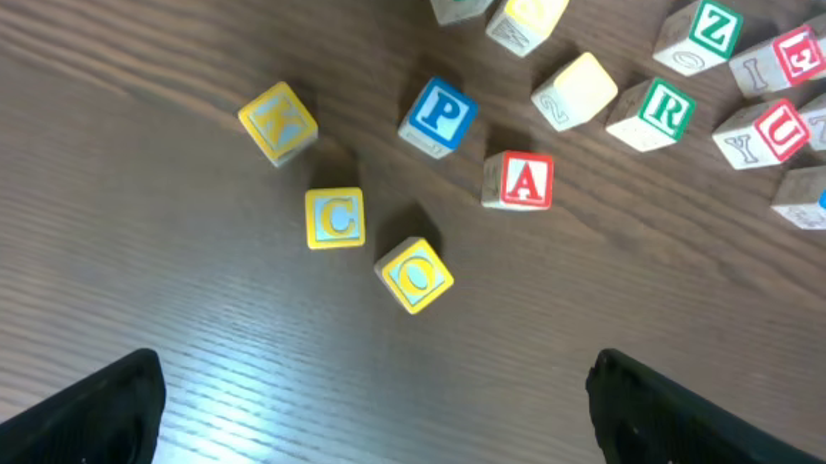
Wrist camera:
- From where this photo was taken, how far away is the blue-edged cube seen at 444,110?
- Depth: 24.8 centimetres.
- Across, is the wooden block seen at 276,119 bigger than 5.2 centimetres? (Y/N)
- N
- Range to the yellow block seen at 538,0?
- 25.7 centimetres or so.
